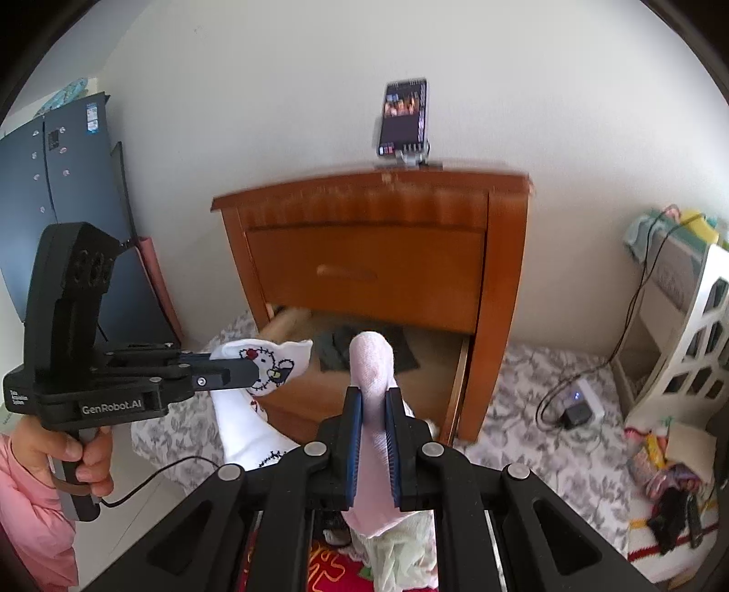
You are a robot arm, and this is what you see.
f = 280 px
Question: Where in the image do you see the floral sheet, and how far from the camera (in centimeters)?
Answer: (547, 437), 46.4 centimetres

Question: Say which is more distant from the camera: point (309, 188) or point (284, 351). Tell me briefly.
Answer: Point (309, 188) is the farther one.

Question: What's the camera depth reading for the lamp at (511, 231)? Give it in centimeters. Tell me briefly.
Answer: I can't see the lamp here.

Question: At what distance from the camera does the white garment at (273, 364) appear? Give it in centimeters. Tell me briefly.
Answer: About 18.0 centimetres.

